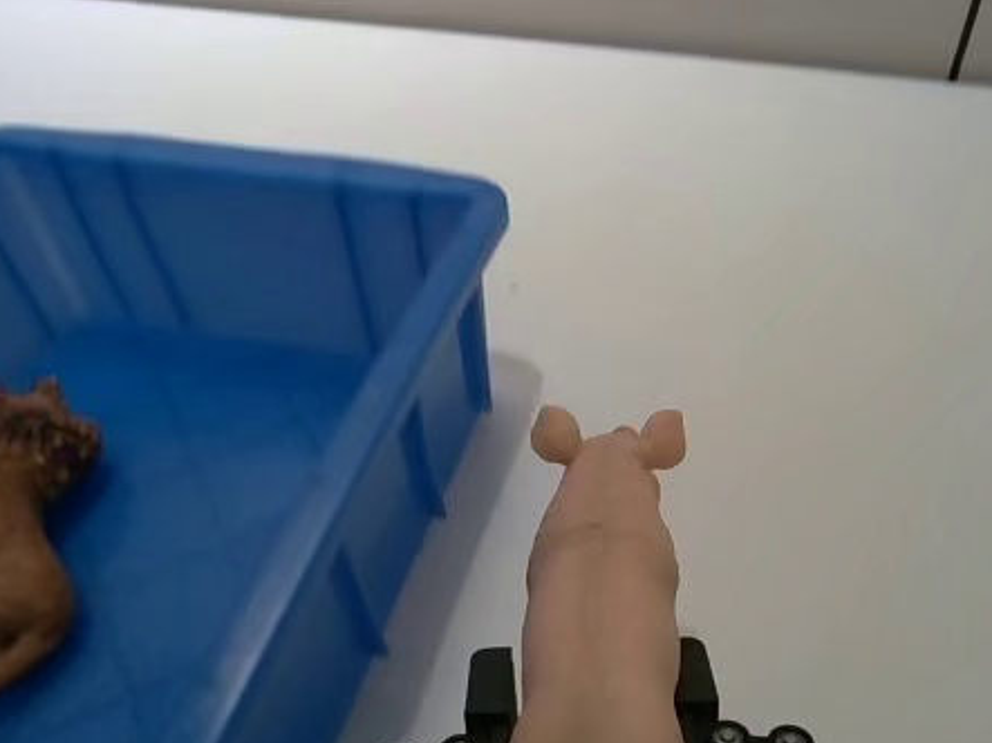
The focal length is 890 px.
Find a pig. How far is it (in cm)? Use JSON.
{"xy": [601, 549], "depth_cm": 15.8}
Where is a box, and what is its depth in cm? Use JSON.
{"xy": [301, 184], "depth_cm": 26.0}
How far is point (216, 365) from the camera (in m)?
0.30
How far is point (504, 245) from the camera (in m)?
0.35
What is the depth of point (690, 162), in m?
0.39
